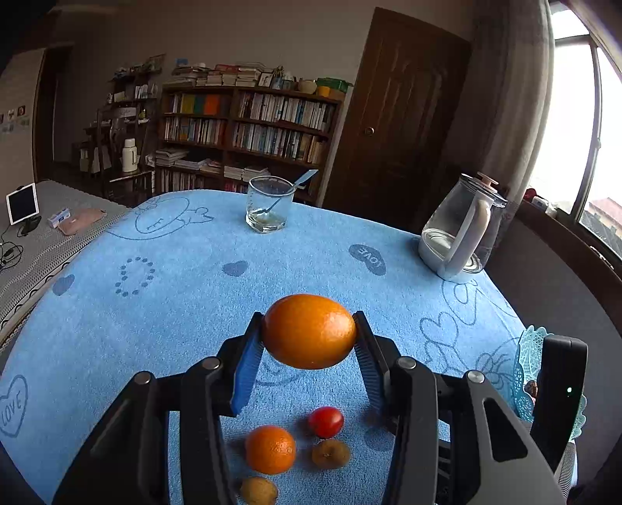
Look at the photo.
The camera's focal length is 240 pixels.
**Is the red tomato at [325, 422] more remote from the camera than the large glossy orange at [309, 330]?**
Yes

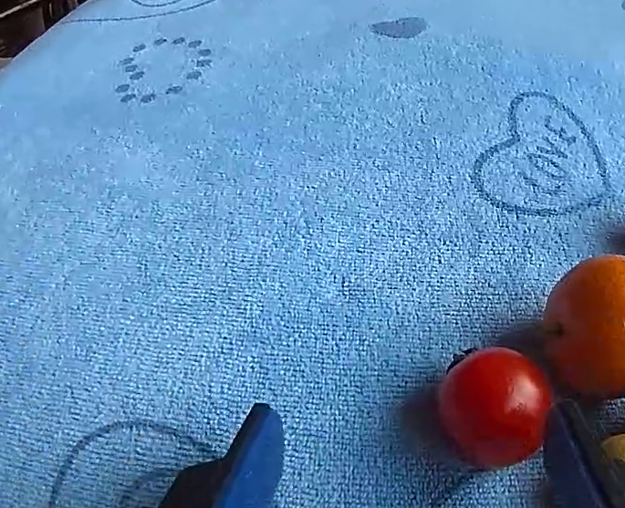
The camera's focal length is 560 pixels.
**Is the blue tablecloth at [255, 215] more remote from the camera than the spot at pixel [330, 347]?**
Yes

